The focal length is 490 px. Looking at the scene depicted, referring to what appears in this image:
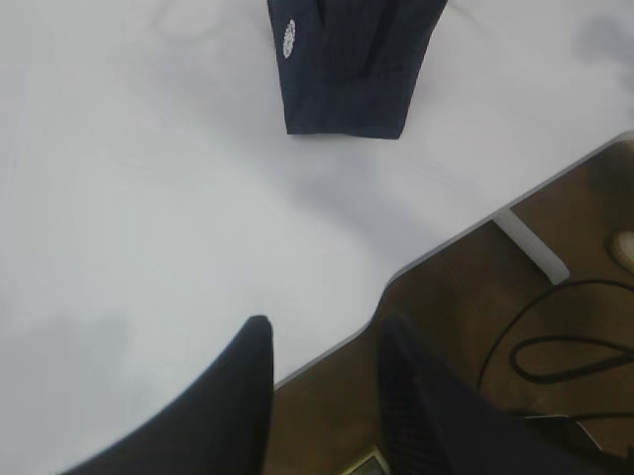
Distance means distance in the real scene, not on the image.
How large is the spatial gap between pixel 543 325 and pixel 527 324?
0.036 metres

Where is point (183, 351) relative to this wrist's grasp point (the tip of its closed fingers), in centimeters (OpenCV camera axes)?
(-11.3, 7.7, 28.7)

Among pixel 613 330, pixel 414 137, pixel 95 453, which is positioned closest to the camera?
pixel 95 453

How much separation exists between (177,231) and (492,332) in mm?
884

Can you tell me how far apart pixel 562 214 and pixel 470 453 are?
1321 mm

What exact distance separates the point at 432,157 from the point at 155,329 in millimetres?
324

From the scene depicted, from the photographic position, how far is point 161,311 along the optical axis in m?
0.426

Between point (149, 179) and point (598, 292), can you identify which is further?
point (598, 292)

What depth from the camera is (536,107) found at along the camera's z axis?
1.851 feet

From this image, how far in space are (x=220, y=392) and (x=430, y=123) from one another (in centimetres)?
50.8

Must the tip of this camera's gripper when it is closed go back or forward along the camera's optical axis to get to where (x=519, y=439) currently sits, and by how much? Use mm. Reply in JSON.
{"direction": "back", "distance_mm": 50}

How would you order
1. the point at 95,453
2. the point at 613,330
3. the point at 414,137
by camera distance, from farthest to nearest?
the point at 613,330 > the point at 414,137 > the point at 95,453

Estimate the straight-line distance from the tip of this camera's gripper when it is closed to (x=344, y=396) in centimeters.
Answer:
101.1

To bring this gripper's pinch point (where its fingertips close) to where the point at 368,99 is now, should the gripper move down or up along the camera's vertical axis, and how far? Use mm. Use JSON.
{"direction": "up", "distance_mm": 157}

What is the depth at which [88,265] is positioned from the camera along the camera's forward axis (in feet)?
1.467

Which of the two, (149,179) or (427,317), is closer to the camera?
(149,179)

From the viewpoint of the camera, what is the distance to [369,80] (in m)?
0.488

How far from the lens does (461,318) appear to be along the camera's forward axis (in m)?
1.137

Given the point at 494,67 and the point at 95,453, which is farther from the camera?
the point at 494,67

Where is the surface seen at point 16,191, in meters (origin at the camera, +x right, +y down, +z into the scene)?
(-0.299, -0.030, 0.489)

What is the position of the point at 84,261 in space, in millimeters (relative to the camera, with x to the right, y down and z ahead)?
(-213, 37, 450)

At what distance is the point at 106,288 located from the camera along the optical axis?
0.436 m

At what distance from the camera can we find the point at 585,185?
4.230 feet

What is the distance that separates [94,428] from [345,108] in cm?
36.6

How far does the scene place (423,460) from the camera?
0.079 meters

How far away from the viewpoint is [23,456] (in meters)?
0.364

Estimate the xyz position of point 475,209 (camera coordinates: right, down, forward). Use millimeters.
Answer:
(159, -12, 488)
